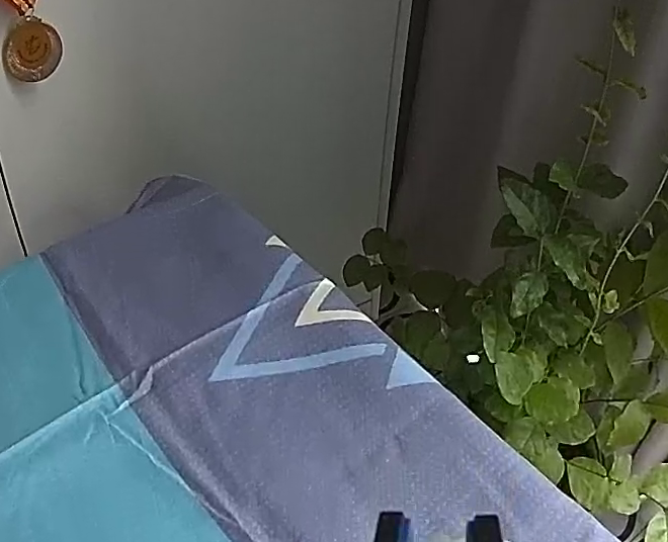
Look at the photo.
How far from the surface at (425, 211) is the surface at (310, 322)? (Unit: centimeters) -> 64.5
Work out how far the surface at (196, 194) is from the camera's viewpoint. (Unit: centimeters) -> 51.6
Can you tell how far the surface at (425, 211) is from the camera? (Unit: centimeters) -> 100.2
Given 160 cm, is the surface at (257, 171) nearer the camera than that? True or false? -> true
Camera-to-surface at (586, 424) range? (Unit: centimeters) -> 56.5
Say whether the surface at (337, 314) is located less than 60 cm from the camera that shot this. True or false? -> true
